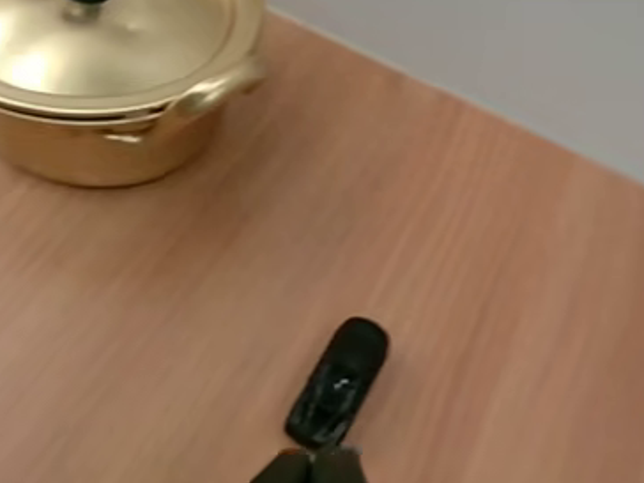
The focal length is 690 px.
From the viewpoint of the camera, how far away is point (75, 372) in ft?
1.030

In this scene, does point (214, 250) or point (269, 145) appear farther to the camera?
point (269, 145)

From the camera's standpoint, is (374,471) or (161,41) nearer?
(374,471)

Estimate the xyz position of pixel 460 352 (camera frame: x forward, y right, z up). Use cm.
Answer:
(34.4, 7.1, -5.7)

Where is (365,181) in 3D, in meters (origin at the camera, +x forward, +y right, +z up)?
(0.400, 0.026, 0.034)

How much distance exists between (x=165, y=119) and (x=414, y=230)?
14.8 cm

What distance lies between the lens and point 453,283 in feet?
1.205

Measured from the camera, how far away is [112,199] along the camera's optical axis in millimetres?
370

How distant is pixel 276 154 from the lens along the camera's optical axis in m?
0.403

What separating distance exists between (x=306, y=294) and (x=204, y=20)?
0.144 metres

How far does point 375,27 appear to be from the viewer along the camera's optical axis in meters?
0.449

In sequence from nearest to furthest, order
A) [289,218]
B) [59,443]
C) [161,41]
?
[59,443] → [161,41] → [289,218]

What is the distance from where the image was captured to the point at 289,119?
0.421 metres

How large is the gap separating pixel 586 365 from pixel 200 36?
25.7 cm

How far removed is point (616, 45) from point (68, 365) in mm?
333

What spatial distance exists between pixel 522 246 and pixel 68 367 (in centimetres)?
24.6

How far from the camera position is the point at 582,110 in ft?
1.376

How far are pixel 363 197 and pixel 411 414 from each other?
131mm

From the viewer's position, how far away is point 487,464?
0.311 m

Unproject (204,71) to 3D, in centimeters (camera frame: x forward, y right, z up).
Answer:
(32.7, -5.3, 7.7)

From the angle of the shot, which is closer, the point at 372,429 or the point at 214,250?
the point at 372,429

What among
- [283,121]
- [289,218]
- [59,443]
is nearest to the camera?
[59,443]

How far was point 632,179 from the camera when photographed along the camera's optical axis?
1.421ft
